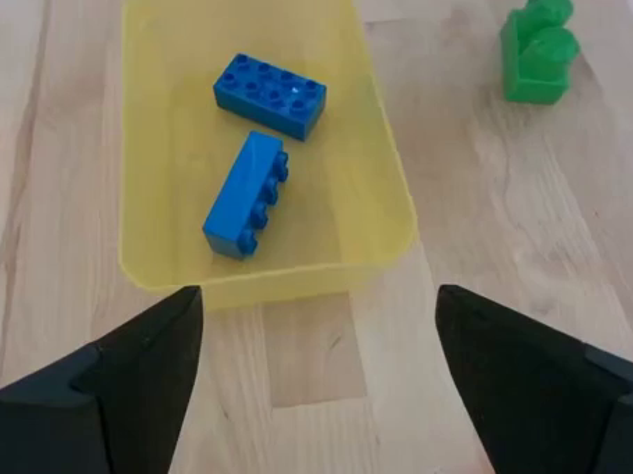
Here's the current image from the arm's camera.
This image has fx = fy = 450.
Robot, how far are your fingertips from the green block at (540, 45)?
0.246m
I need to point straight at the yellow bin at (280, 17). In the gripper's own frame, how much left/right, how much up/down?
0.008m left, 0.080m up
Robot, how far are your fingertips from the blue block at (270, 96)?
0.187m
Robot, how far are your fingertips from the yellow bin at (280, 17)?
0.226m
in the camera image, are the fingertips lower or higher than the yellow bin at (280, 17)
lower
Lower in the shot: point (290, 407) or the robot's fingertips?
point (290, 407)
